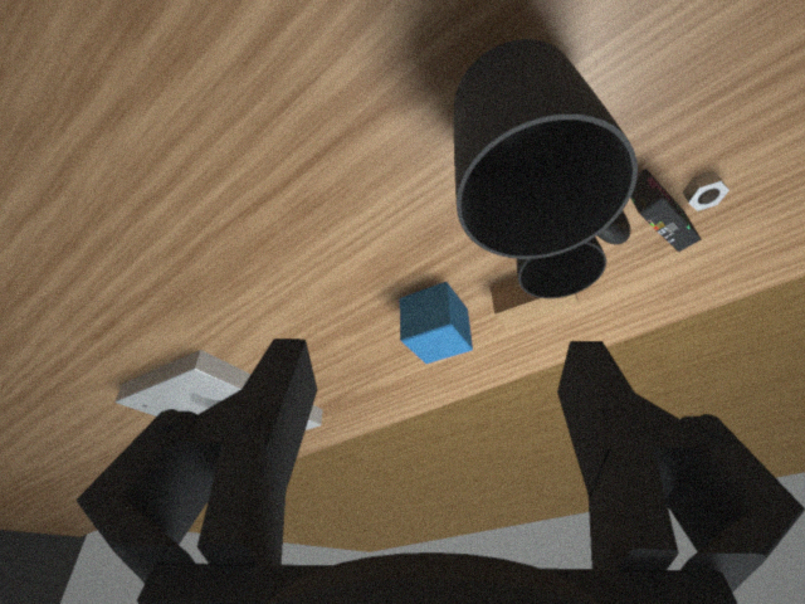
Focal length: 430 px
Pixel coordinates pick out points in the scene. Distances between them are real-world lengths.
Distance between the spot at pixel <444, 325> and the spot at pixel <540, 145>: 0.132 metres
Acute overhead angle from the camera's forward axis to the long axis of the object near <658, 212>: 52°
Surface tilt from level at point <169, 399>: 0°
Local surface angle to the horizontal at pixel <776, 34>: 0°
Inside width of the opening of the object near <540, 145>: 0.068 metres
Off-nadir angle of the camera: 53°
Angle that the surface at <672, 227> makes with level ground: 0°
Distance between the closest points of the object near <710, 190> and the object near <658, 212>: 0.006 metres
